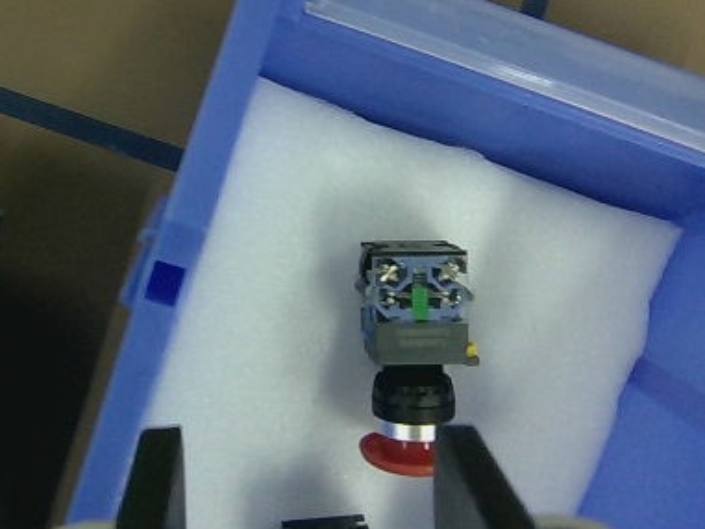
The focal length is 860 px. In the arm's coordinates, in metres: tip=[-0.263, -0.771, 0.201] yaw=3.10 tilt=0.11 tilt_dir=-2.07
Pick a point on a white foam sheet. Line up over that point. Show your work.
White foam sheet: pixel (267, 372)
Going straight down, the gripper lands at: (257, 309)
Error right in the picture ≈ 0.004 m
Error up in the picture ≈ -0.025 m
Picture right, in the arm's axes = (cos(yaw), sin(yaw)) = (cos(3.10), sin(3.10)) = (-0.999, 0.042)
Picture up, in the arm's axes = (-sin(yaw), cos(yaw)) = (-0.042, -0.999)
Move = error right × picture right + error up × picture up = 0.004 × (-0.999, 0.042) + (-0.025) × (-0.042, -0.999) = (-0.003, 0.025) m
New position = tip + move = (-0.263, -0.771) + (-0.003, 0.025) = (-0.266, -0.746) m
Length of the move = √((-0.003)² + 0.025²) = 0.025 m
Lined up before moving (within 0.02 m)? 0.025 ≥ 0.02, so no
